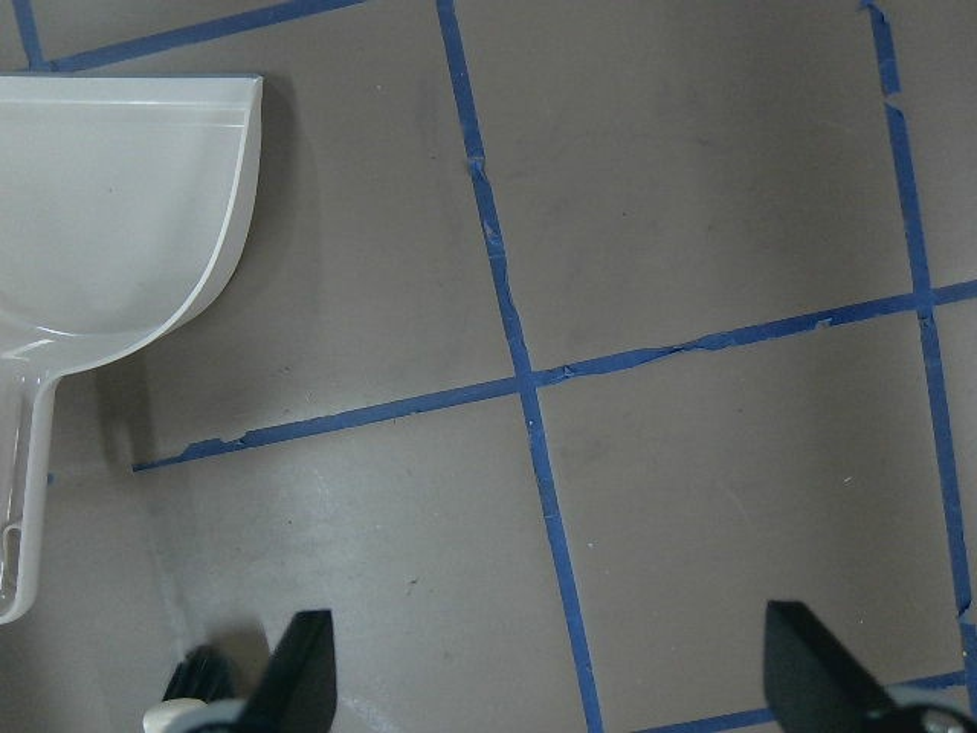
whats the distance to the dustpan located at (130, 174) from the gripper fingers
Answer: 38.5 centimeters
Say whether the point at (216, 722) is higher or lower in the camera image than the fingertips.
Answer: lower
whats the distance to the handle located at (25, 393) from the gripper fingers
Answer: 34.5 centimeters
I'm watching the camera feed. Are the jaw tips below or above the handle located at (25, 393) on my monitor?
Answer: below
